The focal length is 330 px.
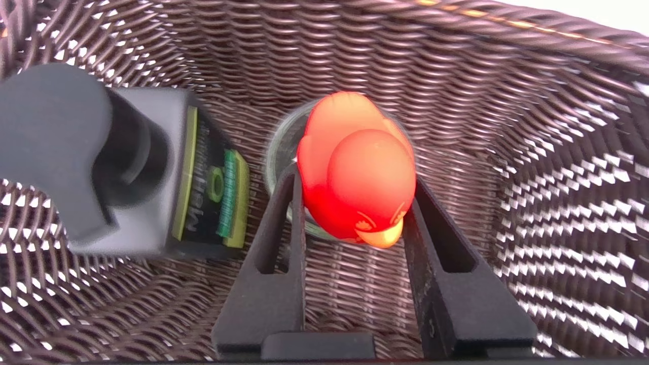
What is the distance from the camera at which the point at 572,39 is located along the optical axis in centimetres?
13.1

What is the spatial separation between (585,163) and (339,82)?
0.442 feet

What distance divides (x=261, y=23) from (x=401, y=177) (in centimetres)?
11.9

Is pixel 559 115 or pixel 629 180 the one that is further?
pixel 559 115

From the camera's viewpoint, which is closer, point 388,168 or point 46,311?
point 388,168

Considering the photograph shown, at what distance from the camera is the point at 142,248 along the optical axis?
0.108 m

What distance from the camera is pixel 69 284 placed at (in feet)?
0.525

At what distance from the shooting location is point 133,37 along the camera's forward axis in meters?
0.182

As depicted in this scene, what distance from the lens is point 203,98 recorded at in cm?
23.3

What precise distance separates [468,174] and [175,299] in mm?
202

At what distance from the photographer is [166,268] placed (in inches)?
8.24

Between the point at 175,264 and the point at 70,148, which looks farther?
the point at 175,264

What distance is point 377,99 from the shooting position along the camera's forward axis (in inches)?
7.88

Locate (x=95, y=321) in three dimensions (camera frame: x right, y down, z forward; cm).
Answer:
(-10.5, 6.3, 14.9)

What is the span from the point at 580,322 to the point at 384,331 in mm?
102

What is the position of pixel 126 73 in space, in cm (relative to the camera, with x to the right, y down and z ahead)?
(-11.6, -6.5, 19.0)

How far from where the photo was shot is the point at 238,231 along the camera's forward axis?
0.182 metres
